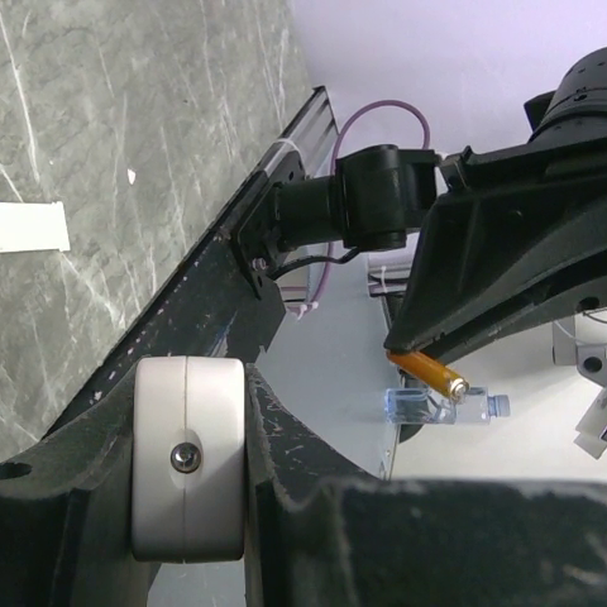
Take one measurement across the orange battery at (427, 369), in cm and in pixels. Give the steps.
Physical size ≈ 3.0 cm
Endpoints: (403, 354), (465, 394)
Size in the image = √((465 - 403)² + (394 - 354)²) = 74 px
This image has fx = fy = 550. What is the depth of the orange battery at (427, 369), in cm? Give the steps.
Depth = focal length × physical size / size in the image = 550 × 3.0 / 74 = 22.3 cm
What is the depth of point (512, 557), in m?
0.032
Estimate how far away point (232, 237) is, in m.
0.459
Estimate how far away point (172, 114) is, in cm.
40.6
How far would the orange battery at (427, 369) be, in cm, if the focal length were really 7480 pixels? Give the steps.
Depth = focal length × physical size / size in the image = 7480 × 3.0 / 74 = 303.2 cm
